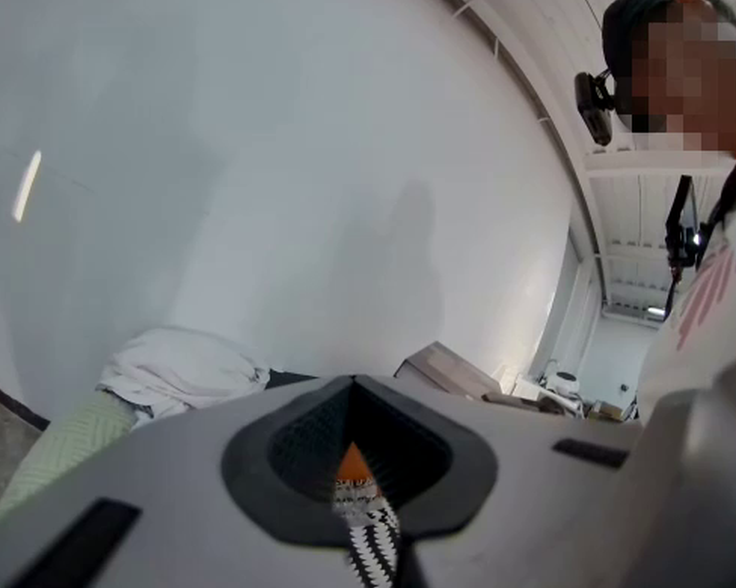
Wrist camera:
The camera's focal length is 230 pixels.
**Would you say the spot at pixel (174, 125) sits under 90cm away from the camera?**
yep

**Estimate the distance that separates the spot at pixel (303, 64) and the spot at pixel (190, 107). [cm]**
approx. 35.8cm

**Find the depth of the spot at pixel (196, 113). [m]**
approx. 0.378m

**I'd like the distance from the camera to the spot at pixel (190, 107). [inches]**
approx. 14.4in

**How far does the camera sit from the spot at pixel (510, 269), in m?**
approx. 1.178m

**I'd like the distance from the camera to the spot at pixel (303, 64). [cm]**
approx. 46.1cm

